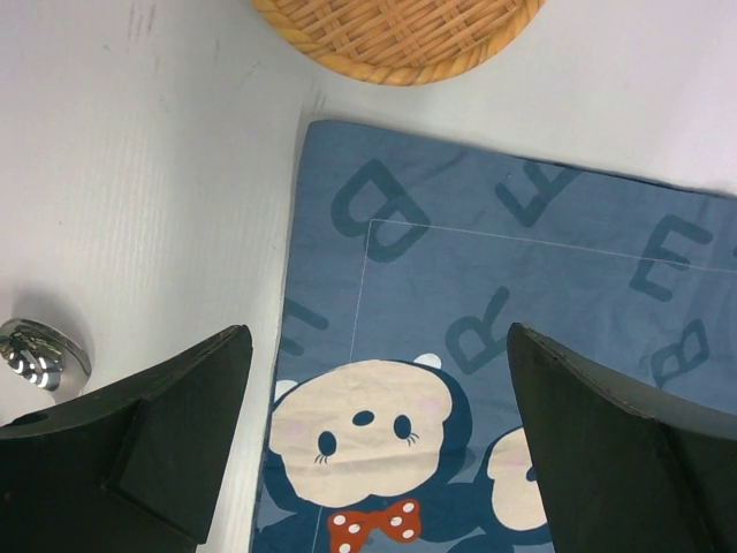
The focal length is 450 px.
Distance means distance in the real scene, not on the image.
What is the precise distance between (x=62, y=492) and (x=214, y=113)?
0.701 ft

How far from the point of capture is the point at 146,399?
0.282 ft

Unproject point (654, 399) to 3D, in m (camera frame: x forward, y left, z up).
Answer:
(0.083, -0.053, -0.023)

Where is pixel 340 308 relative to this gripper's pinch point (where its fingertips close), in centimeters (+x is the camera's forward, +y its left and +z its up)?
(14.0, 2.3, -0.1)

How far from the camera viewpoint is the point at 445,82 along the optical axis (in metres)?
0.255

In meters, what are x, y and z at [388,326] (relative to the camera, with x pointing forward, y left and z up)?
(0.301, -0.010, -0.033)

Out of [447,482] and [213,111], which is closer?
[213,111]

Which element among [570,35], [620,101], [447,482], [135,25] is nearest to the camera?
[135,25]

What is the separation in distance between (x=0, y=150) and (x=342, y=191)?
0.572ft

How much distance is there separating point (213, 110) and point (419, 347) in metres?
0.195

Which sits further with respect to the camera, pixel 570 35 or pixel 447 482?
pixel 447 482

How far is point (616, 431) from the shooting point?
8.0 centimetres

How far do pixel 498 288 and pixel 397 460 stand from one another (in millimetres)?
151

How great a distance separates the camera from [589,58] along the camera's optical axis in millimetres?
267

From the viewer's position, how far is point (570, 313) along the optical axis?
1.076 ft

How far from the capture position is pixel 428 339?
12.24 inches

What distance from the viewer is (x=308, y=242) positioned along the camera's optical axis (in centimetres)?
27.1

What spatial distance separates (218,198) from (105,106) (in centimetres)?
7.0

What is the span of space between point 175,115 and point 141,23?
0.044 m

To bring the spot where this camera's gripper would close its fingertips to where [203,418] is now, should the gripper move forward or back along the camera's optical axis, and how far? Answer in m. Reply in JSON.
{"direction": "back", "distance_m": 0.039}

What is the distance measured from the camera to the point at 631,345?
350 mm

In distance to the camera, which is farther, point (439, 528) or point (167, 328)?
point (439, 528)

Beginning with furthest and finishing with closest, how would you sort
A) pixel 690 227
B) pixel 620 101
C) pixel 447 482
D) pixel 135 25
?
pixel 447 482 > pixel 690 227 > pixel 620 101 > pixel 135 25

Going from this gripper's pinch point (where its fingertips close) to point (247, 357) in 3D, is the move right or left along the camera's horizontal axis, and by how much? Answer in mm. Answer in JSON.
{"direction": "left", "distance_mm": 42}

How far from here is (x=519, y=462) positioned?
1.205ft

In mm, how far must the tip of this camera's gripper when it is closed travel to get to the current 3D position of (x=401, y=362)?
169

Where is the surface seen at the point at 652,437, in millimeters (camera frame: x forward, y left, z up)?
(69, -43, -25)
